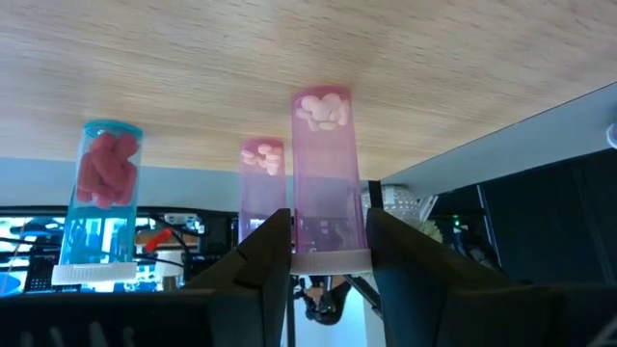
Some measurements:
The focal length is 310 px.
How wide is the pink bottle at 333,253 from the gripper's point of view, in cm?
Probably around 2.2 cm.

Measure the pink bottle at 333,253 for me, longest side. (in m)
It comes to about 0.063 m.

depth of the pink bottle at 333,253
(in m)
Close to 0.093 m.

